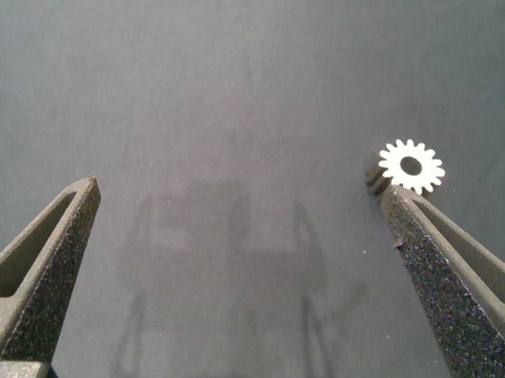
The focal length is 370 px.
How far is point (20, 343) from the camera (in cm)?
7.2
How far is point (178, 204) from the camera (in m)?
0.256
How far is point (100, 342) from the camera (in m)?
0.220
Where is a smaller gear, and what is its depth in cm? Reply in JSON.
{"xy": [408, 169], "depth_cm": 24.5}
